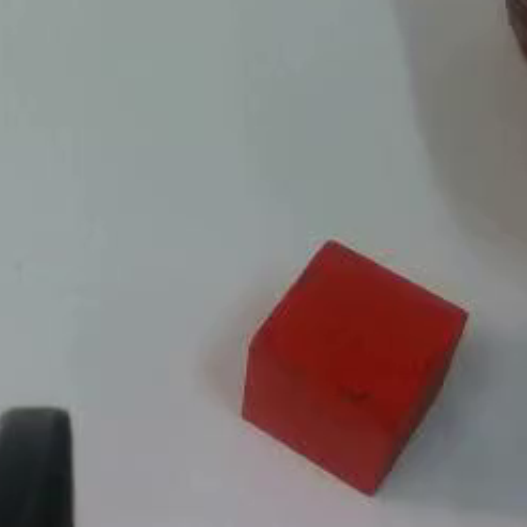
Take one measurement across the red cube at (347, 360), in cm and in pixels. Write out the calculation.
Physical span ≈ 6.4 cm
Edges: (293, 448), (400, 277)
Span in pixels = sqrt((400 - 293)^2 + (448 - 277)^2) = 202 px
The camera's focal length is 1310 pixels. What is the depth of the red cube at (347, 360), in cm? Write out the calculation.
Distance = focal length * physical span / span in pixels = 1310 * 6.4 / 202 = 41.5 cm
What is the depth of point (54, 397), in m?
0.43
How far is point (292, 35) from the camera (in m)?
0.54
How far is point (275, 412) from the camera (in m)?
0.41
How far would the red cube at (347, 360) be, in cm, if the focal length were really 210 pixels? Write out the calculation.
Distance = focal length * physical span / span in pixels = 210 * 6.4 / 202 = 6.7 cm
